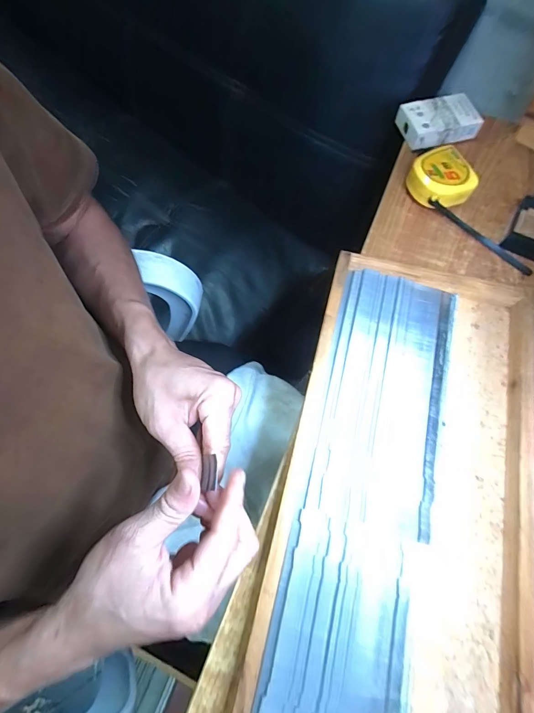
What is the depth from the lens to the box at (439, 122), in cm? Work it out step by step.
Edge pixels: (398, 130), (479, 113)
Actual span across the line of sight ≈ 10.4 cm
Span in pixels = √((479 − 398)² + (130 − 113)²) = 83 px
Focal length ≈ 340 px
Depth = focal length × actual span ÷ span in pixels = 340 × 10.4 ÷ 83 = 42.6 cm
